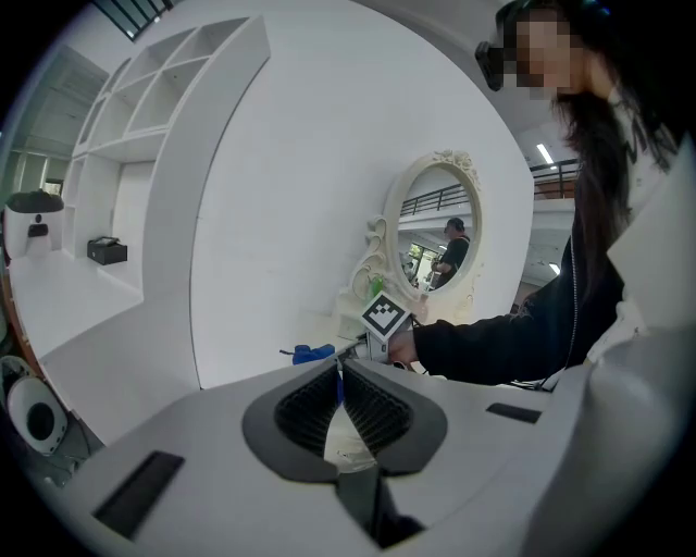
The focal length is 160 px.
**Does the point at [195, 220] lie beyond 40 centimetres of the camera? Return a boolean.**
true

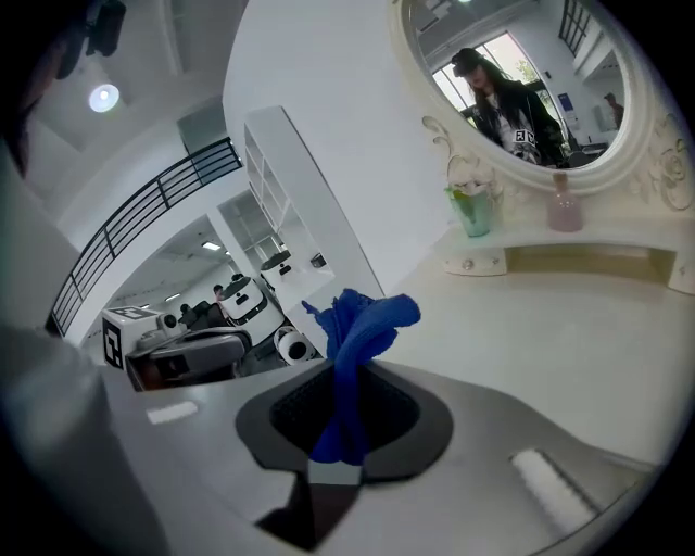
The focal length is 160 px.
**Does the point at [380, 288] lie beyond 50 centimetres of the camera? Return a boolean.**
true

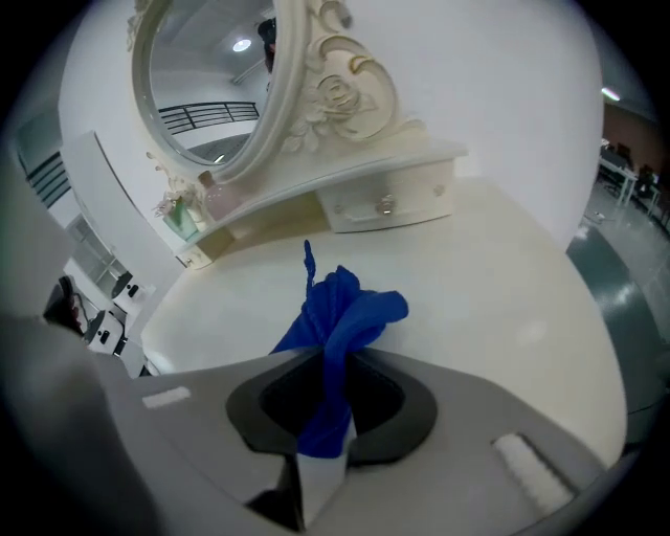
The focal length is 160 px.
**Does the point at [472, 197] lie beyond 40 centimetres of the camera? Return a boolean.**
false

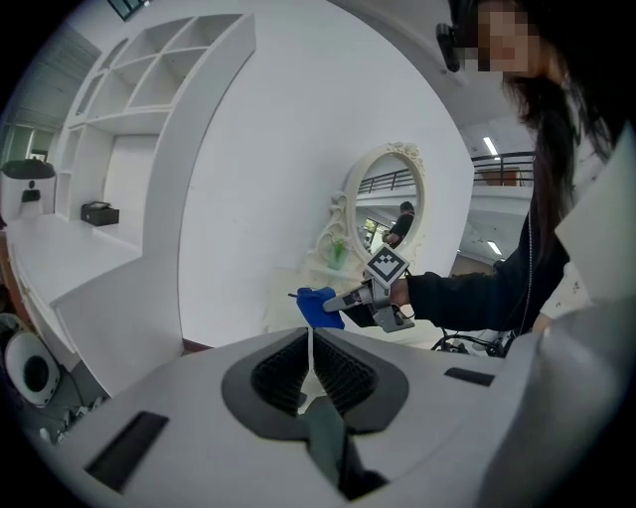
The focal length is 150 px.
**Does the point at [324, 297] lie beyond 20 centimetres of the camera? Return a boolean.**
true

